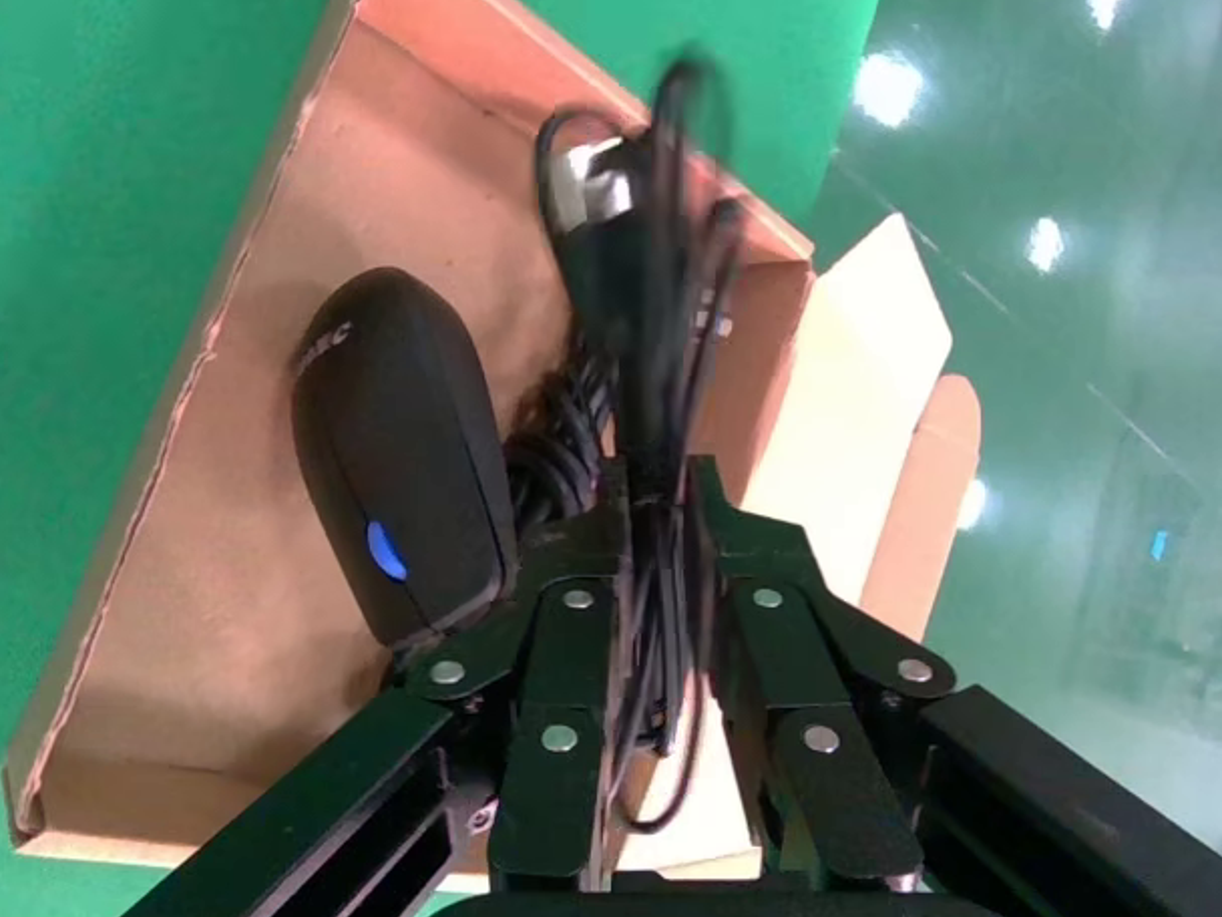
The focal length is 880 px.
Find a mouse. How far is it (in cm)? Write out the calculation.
Location: (404, 453)
Edge pixels: (307, 489), (495, 417)
Size in the image = √((495 − 307)² + (489 − 417)²) = 201 px
Physical size ≈ 5.8 cm
Distance from the camera = focal length × physical size ÷ size in the image = 880 × 5.8 ÷ 201 = 25.4 cm
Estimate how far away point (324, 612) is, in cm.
28.4
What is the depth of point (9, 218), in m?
0.224
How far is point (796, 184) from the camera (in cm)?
40.1
